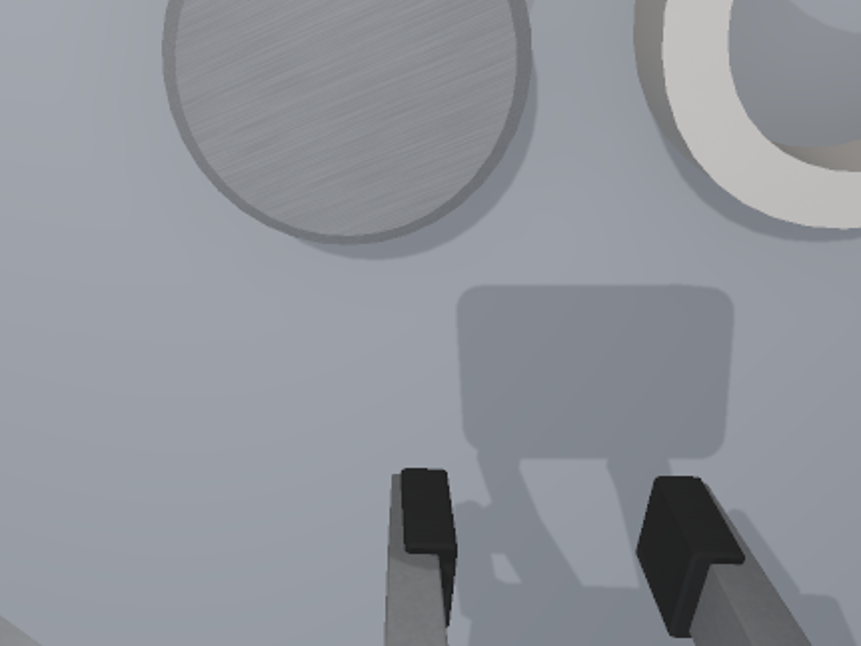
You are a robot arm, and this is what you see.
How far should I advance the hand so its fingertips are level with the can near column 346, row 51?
I'd say 9.3 centimeters.
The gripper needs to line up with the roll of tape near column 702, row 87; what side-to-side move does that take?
Should be 5.2 centimeters right.
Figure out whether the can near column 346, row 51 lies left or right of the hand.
Pretty sure it's left.
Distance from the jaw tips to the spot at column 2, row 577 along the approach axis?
Something like 12.5 centimeters.
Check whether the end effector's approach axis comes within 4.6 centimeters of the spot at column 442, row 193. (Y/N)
Y
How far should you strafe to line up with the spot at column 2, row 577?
Approximately 16.2 centimeters left.
